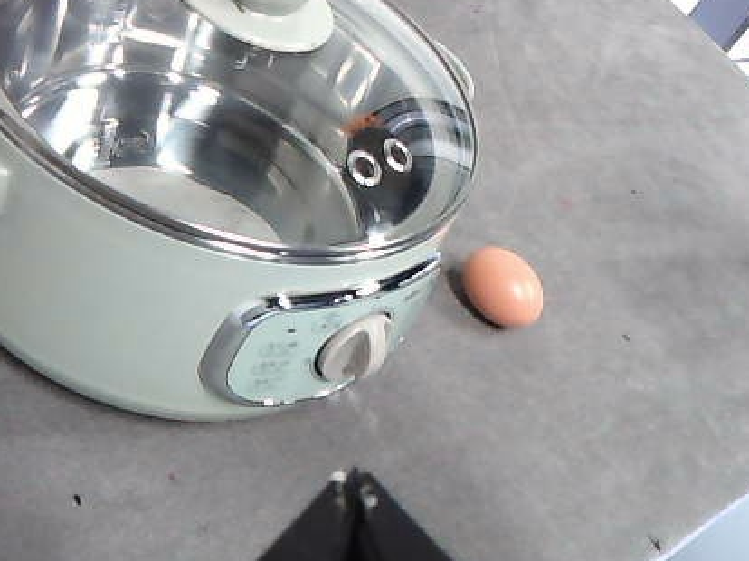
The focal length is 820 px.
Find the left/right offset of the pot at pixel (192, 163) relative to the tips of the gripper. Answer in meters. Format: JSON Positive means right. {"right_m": -0.09}
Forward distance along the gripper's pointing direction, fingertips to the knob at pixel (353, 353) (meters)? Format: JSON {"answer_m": 0.22}
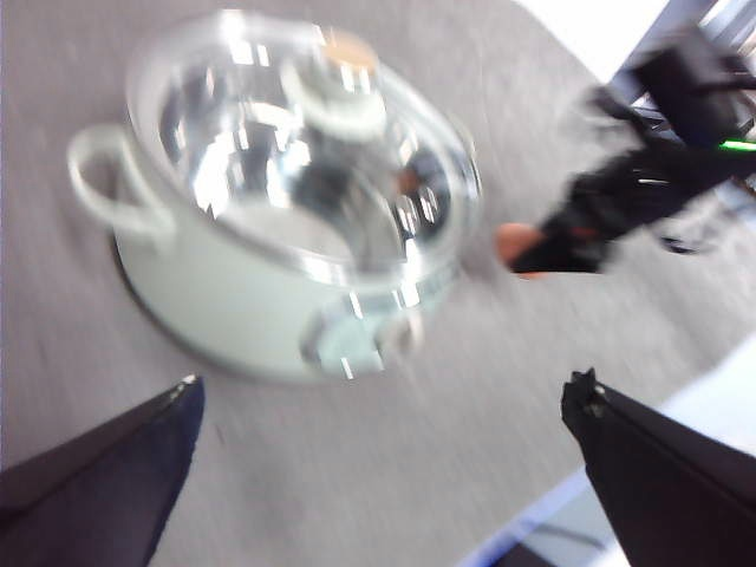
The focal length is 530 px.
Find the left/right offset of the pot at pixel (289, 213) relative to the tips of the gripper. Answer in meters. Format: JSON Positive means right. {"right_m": -0.09}
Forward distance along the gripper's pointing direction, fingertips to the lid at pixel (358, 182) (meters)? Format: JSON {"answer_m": 0.35}
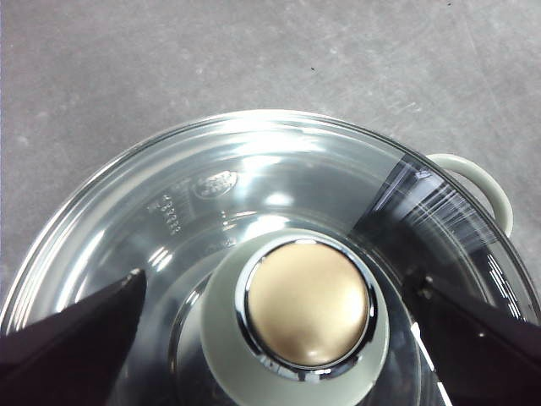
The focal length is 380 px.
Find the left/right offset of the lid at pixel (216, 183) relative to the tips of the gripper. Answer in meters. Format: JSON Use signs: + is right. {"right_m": -0.03}
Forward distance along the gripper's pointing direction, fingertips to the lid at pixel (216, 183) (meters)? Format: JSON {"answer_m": 0.10}
